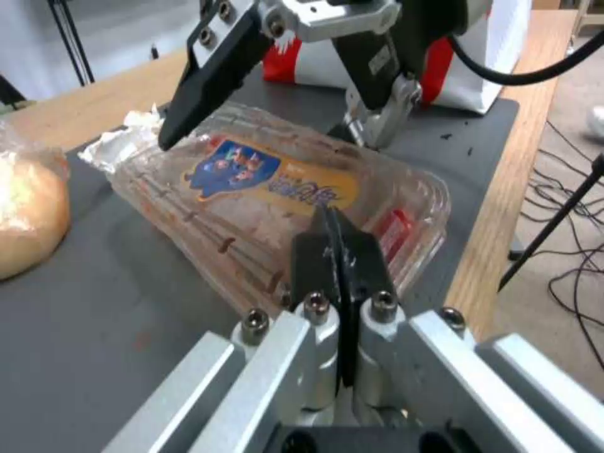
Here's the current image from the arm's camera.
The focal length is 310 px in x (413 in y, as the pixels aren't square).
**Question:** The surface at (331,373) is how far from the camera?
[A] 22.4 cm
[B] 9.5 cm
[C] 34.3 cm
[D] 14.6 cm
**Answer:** B

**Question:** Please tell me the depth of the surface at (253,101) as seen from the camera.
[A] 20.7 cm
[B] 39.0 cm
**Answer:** B

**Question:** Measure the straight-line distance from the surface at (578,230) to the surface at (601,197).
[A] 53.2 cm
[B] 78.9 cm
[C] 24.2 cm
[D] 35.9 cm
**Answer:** C

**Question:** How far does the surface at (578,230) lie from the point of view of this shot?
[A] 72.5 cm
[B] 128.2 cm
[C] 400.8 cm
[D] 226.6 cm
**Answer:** B

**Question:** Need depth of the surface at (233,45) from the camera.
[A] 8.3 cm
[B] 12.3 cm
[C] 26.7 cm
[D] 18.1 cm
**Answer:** B

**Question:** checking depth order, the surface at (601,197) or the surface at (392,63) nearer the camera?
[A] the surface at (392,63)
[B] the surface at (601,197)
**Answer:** A

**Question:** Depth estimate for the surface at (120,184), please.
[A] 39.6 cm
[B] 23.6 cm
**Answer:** B

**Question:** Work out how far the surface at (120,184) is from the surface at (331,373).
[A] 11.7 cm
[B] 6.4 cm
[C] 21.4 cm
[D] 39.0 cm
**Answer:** C

